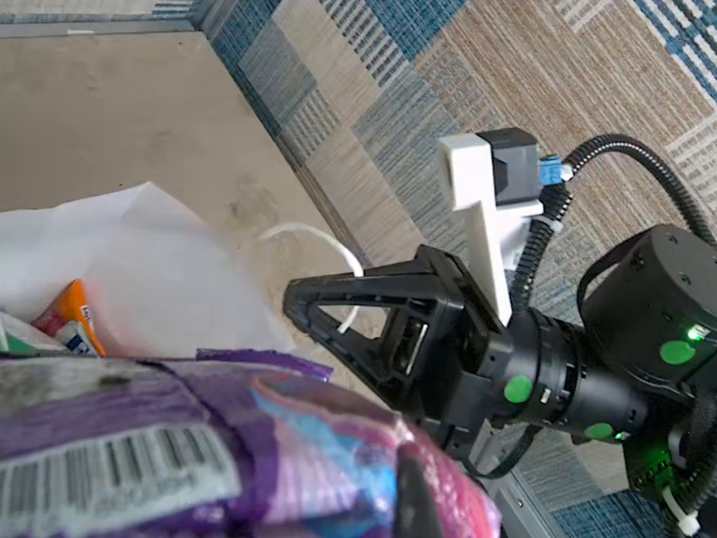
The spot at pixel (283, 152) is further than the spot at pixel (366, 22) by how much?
16.8 cm

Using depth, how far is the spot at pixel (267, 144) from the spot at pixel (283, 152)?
7.2 cm

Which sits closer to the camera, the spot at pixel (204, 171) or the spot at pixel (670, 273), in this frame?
the spot at pixel (670, 273)

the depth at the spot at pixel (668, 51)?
55.0 cm

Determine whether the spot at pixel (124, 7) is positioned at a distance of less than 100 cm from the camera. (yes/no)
yes

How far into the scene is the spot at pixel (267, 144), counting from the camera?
84.4 cm

